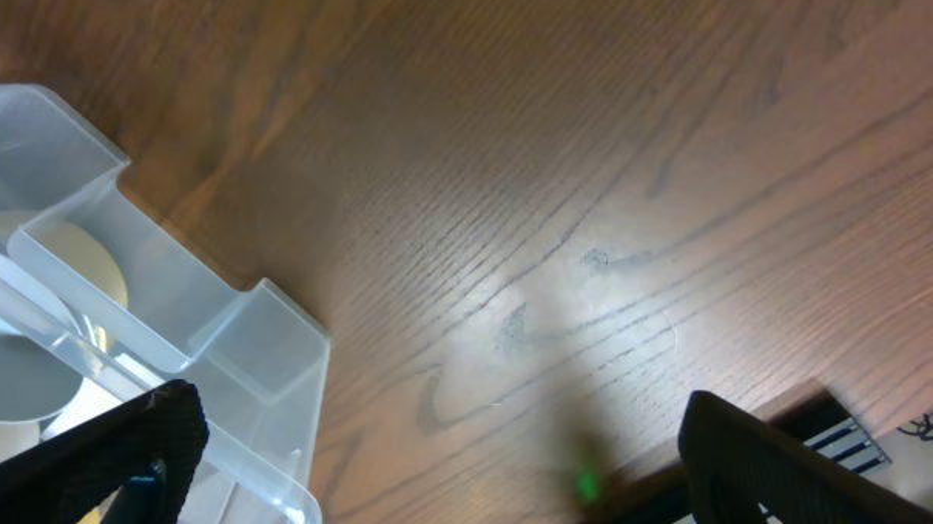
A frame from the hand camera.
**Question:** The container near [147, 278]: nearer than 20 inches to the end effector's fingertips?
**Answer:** yes

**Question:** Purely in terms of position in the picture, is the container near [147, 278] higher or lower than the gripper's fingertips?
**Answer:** higher

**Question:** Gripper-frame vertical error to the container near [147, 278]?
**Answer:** 3.2 inches down

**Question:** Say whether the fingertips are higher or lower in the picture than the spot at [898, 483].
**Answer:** higher

